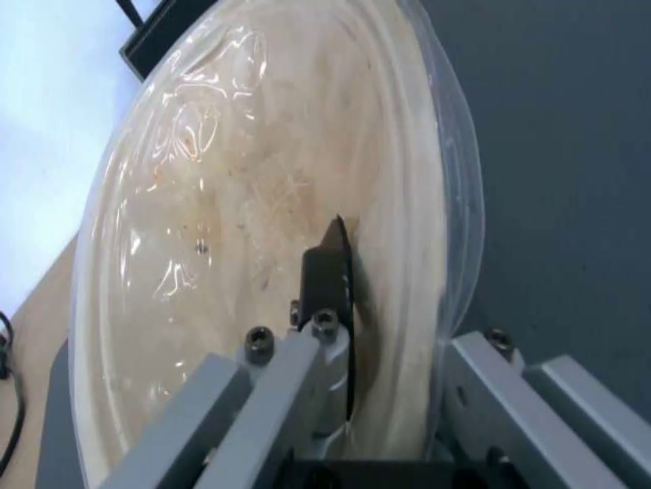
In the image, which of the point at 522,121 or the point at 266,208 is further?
the point at 266,208

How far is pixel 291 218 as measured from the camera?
17.7cm

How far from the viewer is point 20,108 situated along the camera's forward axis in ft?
1.532

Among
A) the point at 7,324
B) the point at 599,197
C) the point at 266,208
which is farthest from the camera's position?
the point at 7,324

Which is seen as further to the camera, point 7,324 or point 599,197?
point 7,324

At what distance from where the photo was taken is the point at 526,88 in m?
0.142

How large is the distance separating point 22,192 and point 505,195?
0.643m

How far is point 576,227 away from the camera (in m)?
0.108

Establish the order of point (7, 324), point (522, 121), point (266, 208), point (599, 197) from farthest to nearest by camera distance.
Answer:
point (7, 324) > point (266, 208) > point (522, 121) > point (599, 197)

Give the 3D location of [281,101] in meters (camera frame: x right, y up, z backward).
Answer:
(-0.023, 0.056, -0.172)

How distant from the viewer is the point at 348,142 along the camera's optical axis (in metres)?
0.145

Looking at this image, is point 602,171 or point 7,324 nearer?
point 602,171

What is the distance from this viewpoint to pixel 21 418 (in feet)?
0.915

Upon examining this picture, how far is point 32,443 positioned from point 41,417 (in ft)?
0.055

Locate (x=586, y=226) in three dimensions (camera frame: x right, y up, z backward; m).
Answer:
(0.085, 0.005, -0.106)

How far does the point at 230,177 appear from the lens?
19.0 cm

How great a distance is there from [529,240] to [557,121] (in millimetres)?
41

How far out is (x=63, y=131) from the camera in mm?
499

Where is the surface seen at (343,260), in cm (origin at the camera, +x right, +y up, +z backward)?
(0.6, -0.4, -11.9)

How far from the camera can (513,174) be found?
0.127m

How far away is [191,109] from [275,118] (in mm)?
54

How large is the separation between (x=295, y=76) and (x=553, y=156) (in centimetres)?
11.5
